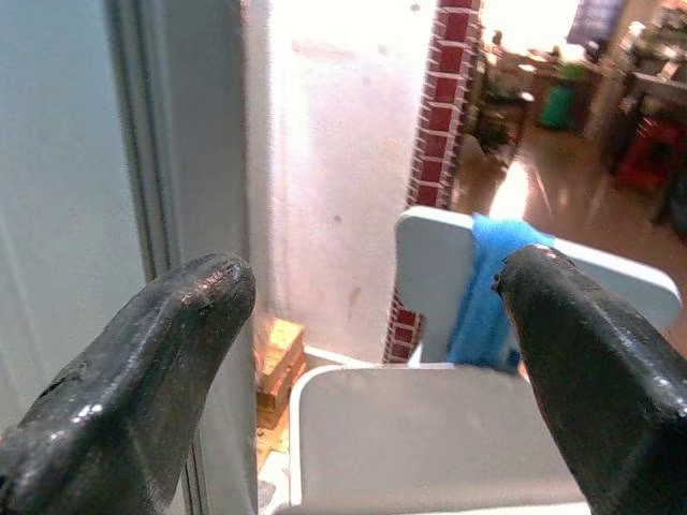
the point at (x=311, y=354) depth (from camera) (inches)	45.8
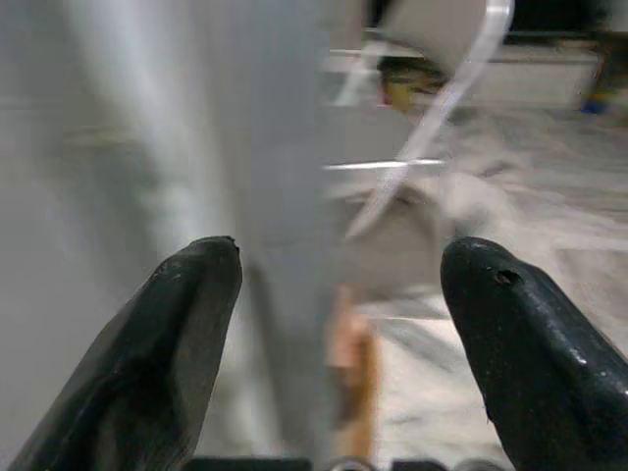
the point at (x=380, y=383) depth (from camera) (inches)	36.4
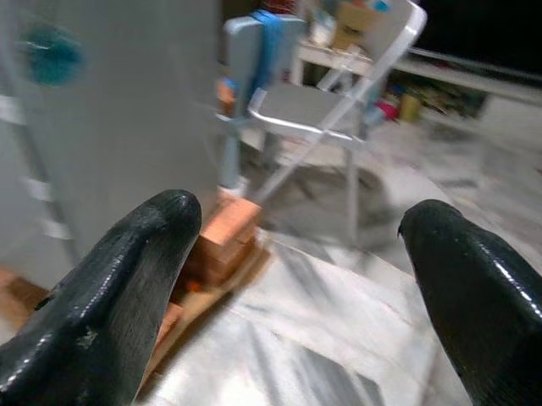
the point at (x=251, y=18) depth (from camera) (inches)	44.9
